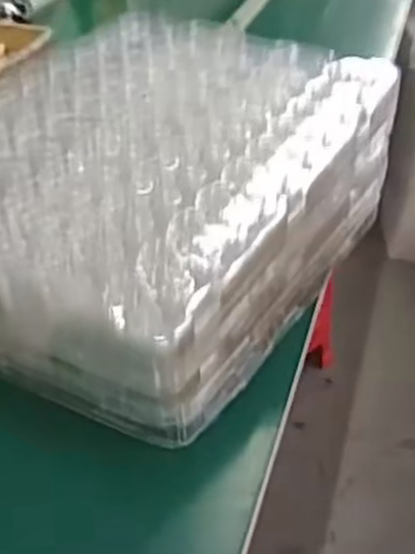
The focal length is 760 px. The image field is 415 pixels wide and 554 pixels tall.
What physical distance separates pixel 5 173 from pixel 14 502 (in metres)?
0.293

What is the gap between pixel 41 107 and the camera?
779mm

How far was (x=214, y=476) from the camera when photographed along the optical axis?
2.018ft

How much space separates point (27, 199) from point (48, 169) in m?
0.047

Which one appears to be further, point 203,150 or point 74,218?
point 203,150

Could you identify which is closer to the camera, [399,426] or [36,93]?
[36,93]

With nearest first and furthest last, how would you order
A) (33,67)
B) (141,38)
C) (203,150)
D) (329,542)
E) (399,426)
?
(203,150) → (33,67) → (141,38) → (329,542) → (399,426)

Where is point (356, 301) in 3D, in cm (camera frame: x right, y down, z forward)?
(45.6, 8.1, 239.1)

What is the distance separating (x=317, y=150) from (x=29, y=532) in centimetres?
44.2

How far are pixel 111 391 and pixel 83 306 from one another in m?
0.077

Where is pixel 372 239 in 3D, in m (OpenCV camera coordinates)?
(0.508, -0.109, 2.441)

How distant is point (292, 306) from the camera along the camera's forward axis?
30.21 inches

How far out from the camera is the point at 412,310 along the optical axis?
210.5cm

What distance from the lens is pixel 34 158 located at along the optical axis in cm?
70.9

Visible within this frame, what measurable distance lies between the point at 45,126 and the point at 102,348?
28.6cm

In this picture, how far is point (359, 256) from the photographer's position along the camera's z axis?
8.022ft

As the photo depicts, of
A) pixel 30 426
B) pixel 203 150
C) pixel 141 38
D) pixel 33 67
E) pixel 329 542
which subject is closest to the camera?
pixel 30 426

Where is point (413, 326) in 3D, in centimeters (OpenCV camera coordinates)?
(54.2, 13.7, 205.5)

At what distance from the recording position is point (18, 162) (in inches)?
27.61

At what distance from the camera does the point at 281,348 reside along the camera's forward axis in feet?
2.374

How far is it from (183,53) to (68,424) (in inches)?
19.17

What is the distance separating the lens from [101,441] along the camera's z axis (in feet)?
2.015

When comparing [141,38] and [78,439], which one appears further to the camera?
[141,38]
